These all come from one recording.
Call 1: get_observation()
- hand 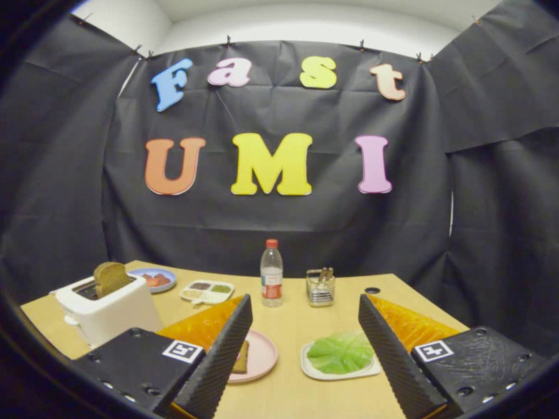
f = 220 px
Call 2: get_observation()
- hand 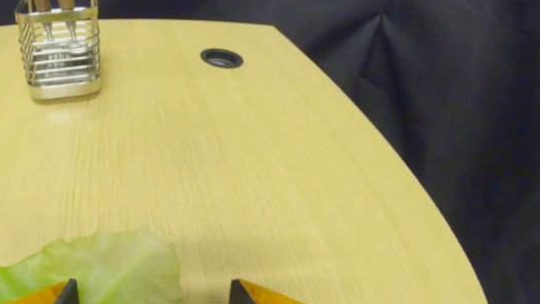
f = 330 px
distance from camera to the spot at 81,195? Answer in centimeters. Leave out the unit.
20.6
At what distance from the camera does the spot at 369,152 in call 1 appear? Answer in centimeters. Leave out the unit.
94.7
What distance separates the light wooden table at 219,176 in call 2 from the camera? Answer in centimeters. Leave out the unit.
26.6
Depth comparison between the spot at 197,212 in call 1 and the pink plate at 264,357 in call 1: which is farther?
spot at 197,212 in call 1
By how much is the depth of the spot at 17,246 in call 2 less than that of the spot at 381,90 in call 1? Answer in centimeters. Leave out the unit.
75.2
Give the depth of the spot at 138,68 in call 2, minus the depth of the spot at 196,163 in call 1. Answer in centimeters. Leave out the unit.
-61.5
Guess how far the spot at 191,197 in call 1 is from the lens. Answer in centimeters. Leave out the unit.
97.4
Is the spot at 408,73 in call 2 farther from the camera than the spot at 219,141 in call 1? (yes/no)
no
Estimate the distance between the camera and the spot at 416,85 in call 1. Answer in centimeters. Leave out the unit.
87.0
